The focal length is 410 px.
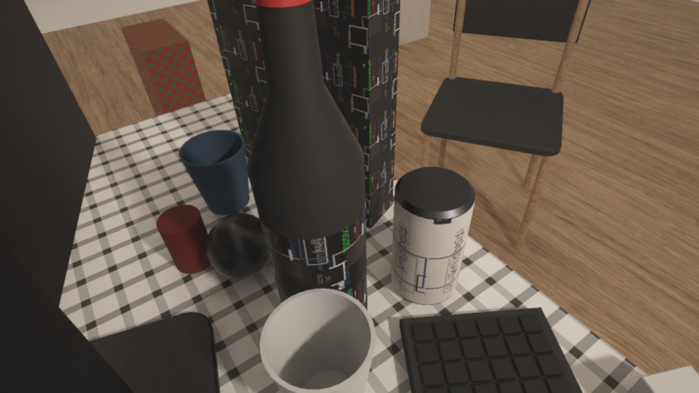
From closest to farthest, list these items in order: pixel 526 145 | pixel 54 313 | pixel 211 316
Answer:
pixel 54 313 < pixel 211 316 < pixel 526 145

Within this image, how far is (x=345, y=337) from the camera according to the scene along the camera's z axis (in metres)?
0.316

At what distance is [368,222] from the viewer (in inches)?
18.56

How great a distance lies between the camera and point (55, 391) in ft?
0.690

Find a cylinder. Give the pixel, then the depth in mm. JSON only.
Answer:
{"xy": [185, 238], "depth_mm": 405}

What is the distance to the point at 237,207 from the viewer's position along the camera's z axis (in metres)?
0.504

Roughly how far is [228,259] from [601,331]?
1.323 m

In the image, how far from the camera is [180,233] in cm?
39.9

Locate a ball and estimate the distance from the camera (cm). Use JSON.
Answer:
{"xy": [237, 246], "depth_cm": 38.8}

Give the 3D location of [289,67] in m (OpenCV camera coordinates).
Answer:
(-0.031, -0.066, 0.212)

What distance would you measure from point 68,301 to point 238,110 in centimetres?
27.0

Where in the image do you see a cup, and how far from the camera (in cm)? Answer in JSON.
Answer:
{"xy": [220, 177], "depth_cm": 45.8}

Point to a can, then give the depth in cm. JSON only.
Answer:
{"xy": [430, 233], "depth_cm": 32.9}

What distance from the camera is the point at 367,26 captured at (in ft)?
1.072

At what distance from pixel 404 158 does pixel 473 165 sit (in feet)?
1.067

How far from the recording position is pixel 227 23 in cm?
41.8

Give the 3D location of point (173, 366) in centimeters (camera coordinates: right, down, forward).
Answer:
(-15.0, 14.4, 35.1)

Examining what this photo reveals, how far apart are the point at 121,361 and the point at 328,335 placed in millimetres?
187

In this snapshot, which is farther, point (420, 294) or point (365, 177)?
point (365, 177)

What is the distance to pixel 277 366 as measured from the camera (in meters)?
0.285

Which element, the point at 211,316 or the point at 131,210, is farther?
the point at 131,210
